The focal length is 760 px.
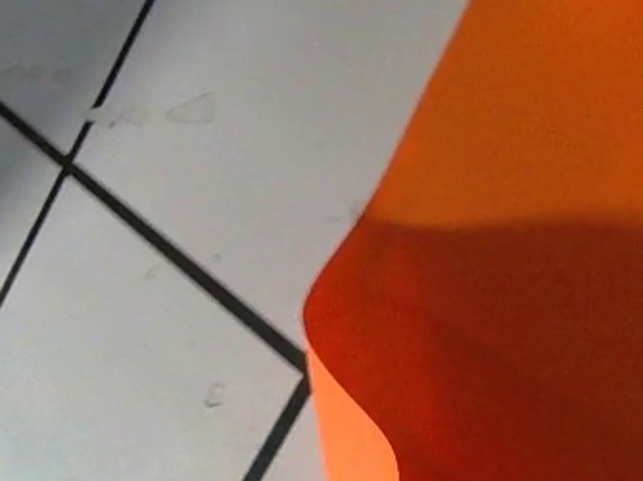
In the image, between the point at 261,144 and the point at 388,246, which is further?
the point at 261,144

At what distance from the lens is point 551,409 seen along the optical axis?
0.113m

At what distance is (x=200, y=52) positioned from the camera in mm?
182

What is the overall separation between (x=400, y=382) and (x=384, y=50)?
0.210 feet

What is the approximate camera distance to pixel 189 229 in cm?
17.0

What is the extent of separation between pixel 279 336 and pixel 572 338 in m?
0.058

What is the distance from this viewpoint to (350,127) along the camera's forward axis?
150 mm

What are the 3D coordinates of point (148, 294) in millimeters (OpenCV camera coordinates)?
(-39, 12, 174)

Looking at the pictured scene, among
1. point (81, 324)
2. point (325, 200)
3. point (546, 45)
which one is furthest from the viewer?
point (81, 324)

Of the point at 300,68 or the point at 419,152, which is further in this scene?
the point at 300,68

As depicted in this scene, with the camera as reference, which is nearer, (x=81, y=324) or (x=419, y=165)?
(x=419, y=165)

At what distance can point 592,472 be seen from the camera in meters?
0.107

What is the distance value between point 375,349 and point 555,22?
6.4 centimetres

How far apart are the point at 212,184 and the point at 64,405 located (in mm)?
65

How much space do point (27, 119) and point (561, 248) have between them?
0.161 m

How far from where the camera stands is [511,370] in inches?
4.67

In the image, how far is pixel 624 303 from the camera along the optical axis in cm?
10.9

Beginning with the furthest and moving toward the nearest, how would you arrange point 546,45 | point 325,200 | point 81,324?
point 81,324 → point 325,200 → point 546,45

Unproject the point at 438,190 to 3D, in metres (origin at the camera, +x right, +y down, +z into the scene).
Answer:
(0.021, -0.009, 0.134)

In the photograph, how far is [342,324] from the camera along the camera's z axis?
0.140m

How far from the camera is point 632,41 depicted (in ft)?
0.388

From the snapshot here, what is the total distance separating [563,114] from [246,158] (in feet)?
0.228

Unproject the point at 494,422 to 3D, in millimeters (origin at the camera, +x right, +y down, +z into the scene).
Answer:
(28, 29, 119)
